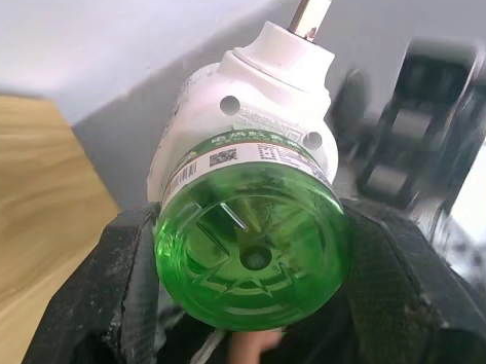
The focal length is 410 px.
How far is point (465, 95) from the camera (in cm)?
19.0
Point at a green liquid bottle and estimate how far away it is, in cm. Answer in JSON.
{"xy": [253, 235], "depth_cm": 8.8}
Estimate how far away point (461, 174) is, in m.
0.200
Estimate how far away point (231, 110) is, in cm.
11.2
